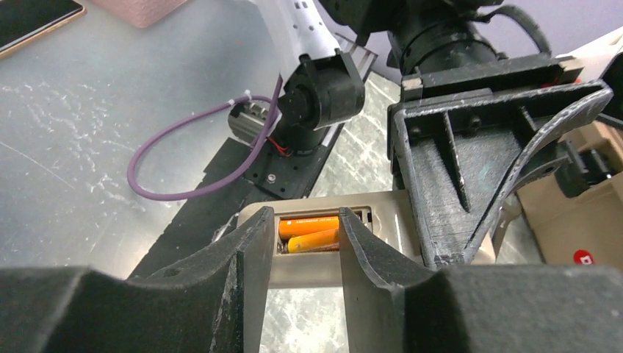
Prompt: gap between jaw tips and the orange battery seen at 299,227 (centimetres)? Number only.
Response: 2.0

